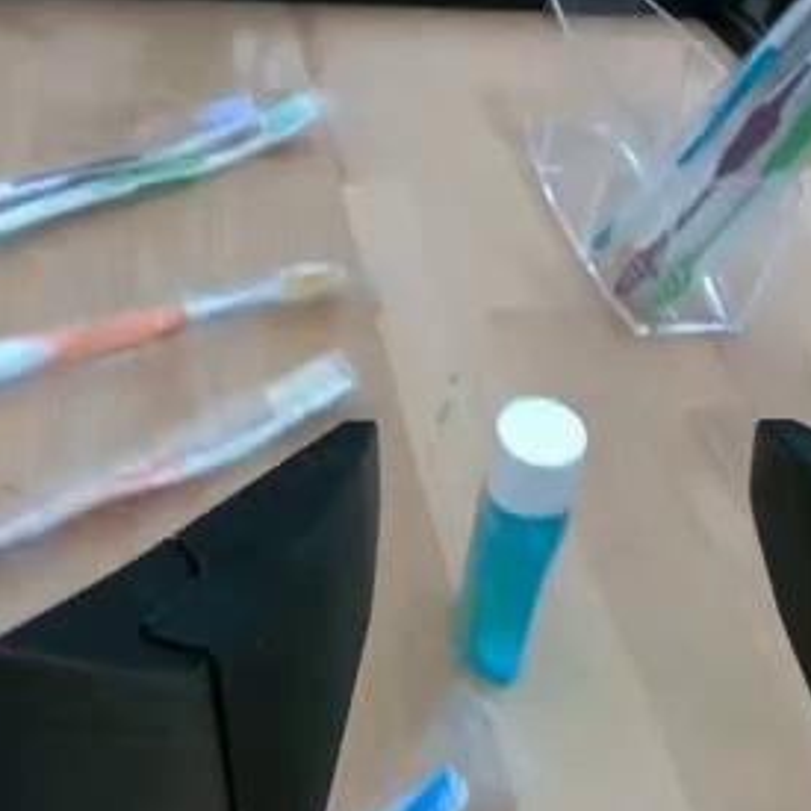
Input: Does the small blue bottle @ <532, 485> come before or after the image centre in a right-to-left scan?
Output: Before
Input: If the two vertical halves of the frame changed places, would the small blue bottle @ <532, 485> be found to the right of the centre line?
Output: No
